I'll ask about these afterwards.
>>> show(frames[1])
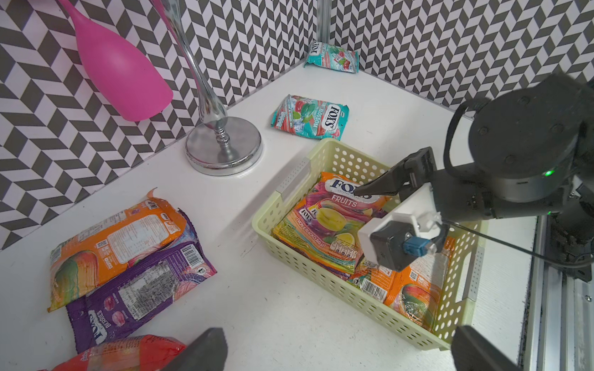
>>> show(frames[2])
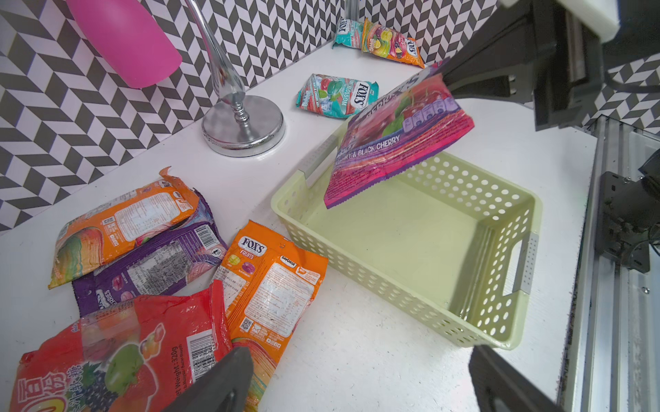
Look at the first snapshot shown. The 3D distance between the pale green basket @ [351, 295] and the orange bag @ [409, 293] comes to nine centimetres.
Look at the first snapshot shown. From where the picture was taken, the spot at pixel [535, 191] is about fifteen centimetres away.
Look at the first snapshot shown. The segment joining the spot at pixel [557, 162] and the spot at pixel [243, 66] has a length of sixty-one centimetres.
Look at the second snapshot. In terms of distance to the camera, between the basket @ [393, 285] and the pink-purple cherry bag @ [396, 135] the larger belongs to the basket.
